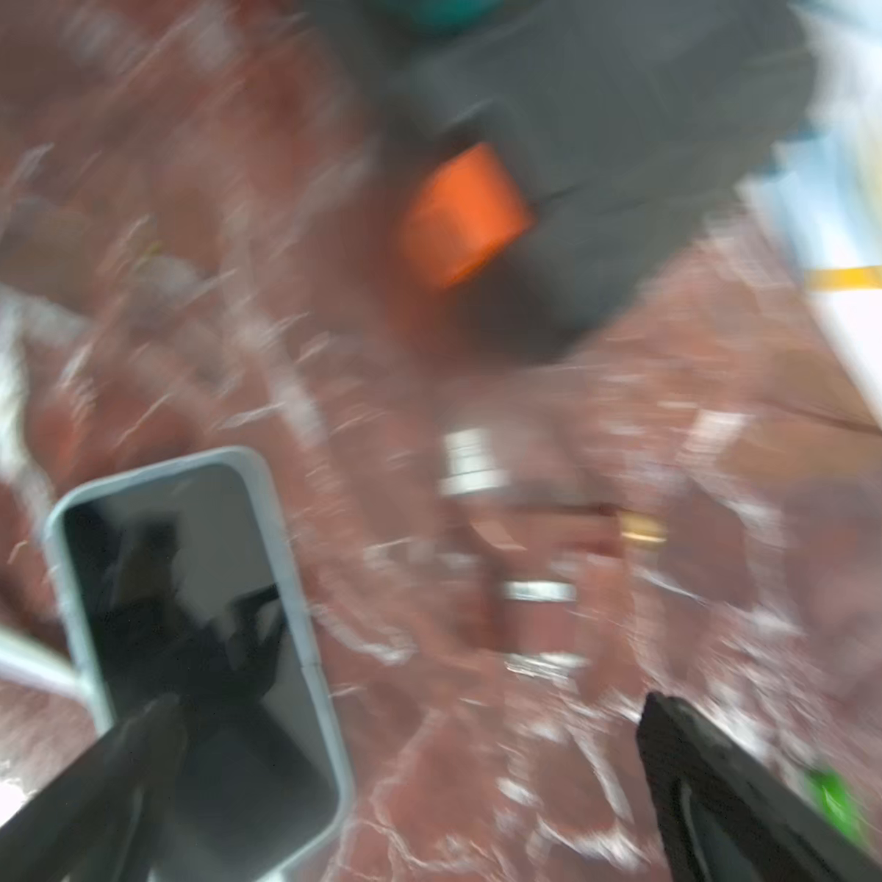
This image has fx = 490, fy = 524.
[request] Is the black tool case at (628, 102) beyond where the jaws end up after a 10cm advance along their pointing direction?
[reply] Yes.
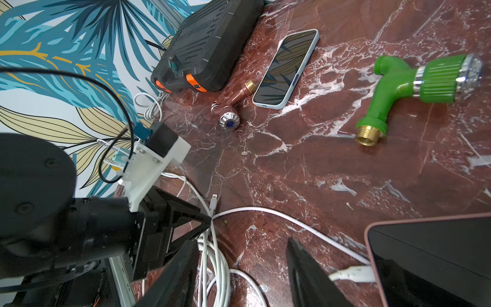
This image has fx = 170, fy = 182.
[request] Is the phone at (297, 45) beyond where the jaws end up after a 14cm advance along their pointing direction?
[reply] Yes.
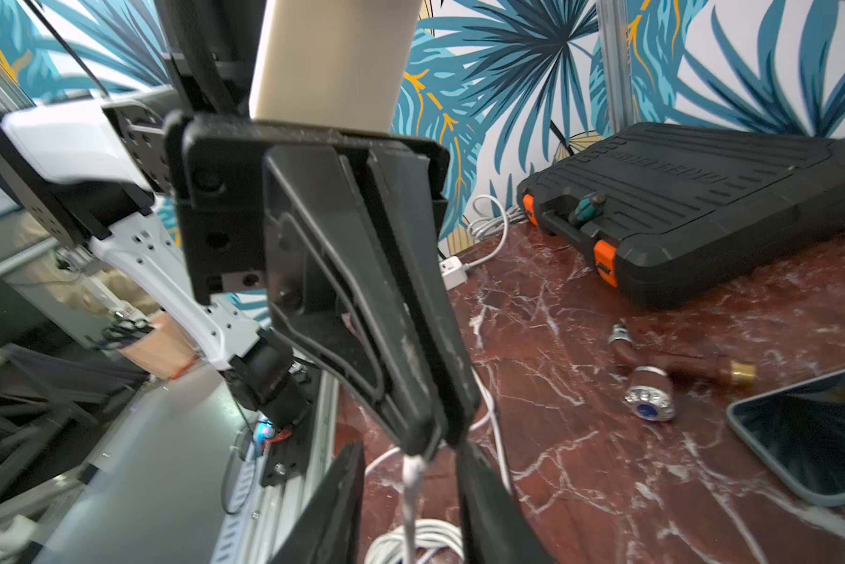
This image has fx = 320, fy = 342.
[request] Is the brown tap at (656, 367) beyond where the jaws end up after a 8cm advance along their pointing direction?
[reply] Yes.
